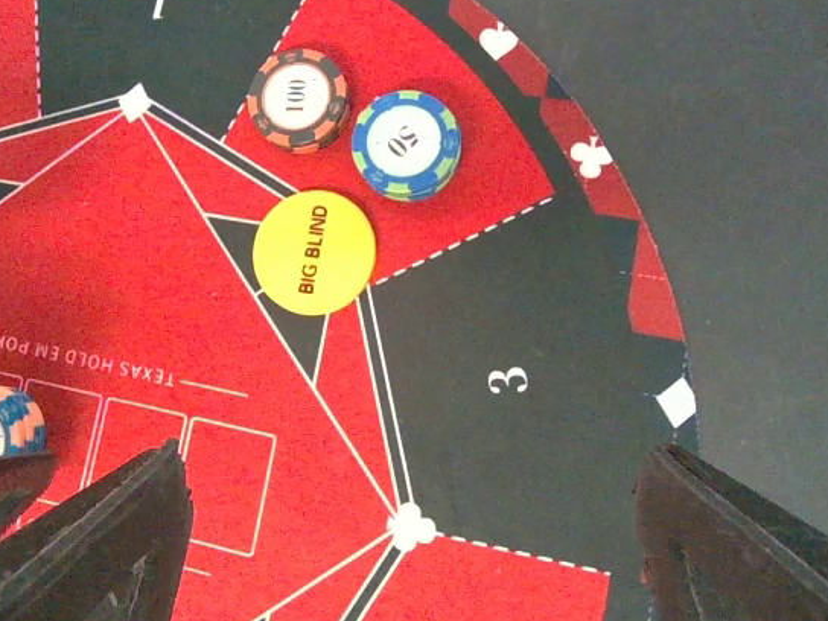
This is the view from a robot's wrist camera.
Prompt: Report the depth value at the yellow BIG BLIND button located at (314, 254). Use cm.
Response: 23.0 centimetres

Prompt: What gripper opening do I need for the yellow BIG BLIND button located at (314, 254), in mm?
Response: 48 millimetres

